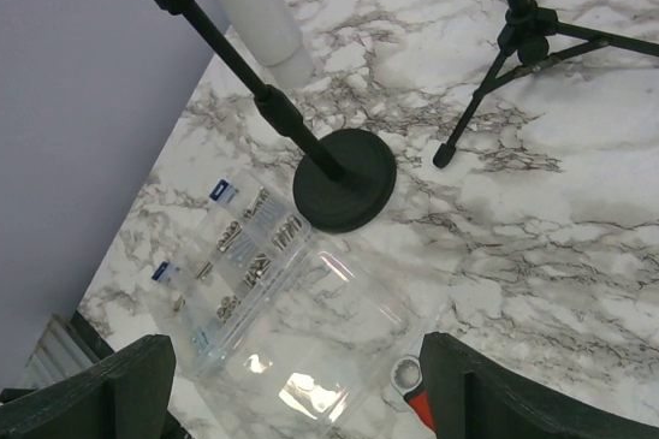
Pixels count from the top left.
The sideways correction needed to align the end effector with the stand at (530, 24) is 0.168 m right.
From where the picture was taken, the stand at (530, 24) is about 0.346 m away.
